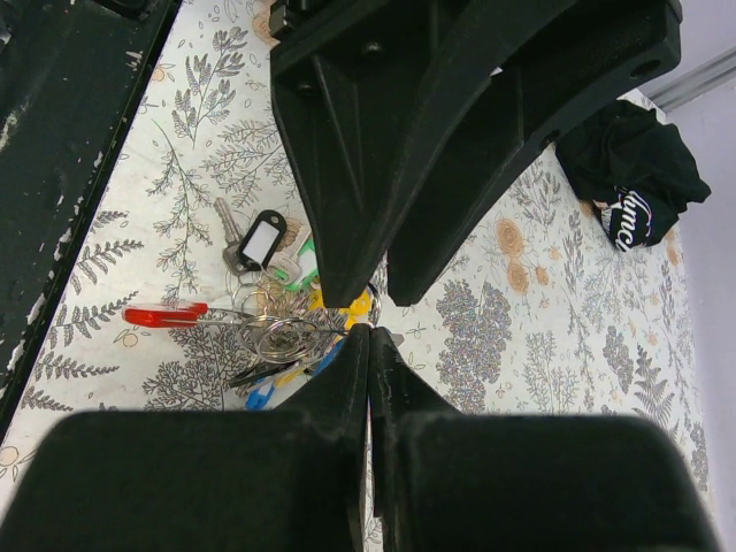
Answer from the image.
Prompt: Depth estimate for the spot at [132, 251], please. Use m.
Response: 0.258 metres

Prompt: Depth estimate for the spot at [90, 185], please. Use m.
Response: 0.254 metres

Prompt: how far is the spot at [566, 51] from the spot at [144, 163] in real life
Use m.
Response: 0.242 metres

